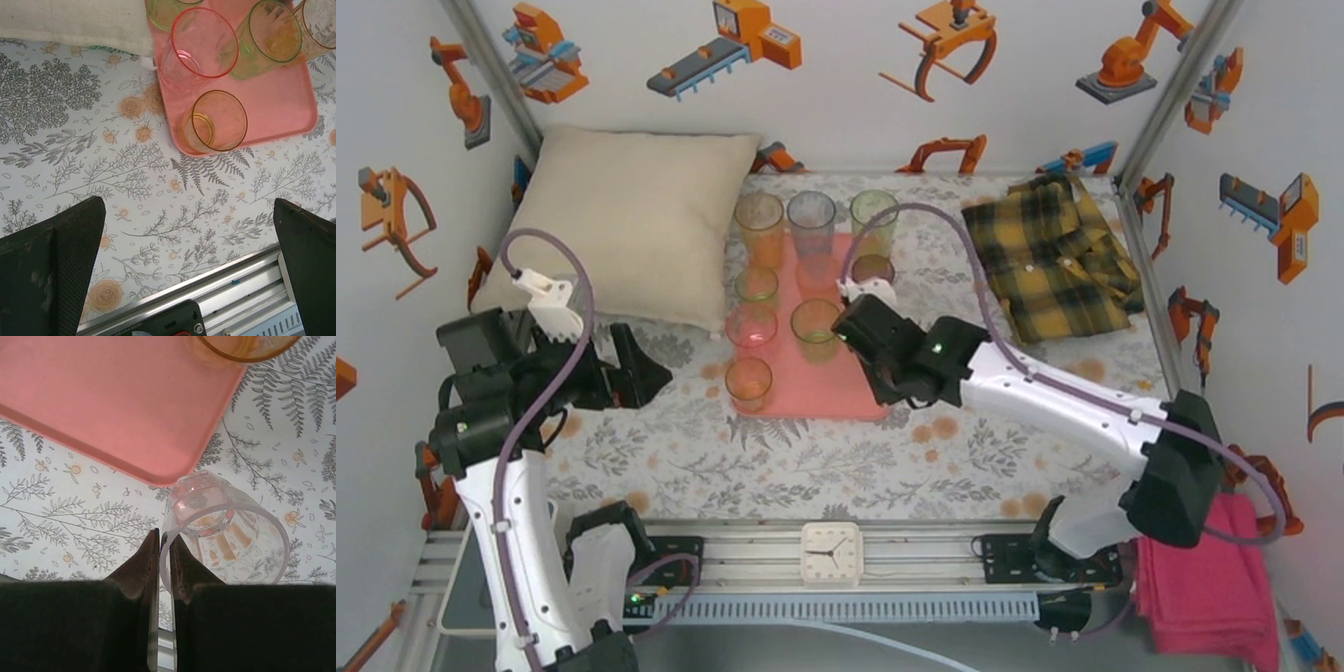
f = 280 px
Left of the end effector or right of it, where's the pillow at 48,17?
left
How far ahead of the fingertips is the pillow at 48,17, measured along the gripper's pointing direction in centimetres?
18.7 cm
